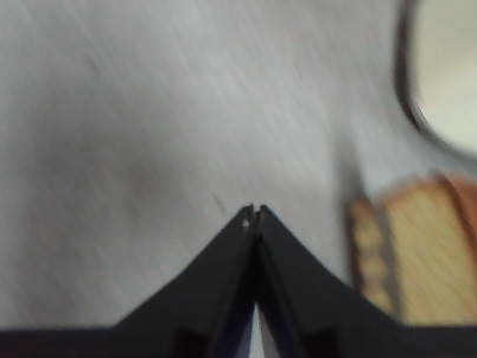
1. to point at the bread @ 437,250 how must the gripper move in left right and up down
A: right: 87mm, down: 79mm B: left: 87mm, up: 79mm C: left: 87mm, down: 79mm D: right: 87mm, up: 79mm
A
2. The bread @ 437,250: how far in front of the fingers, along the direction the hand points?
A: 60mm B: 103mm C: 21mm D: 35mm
B
